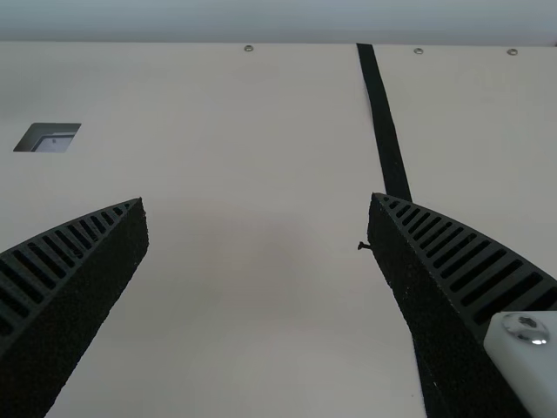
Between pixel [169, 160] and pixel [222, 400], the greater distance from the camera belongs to pixel [169, 160].
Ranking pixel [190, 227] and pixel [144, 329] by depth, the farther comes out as pixel [190, 227].
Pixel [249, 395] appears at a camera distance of 9.4 inches.
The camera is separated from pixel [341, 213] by 13.1 inches.
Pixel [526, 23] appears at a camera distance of 20.6 inches.
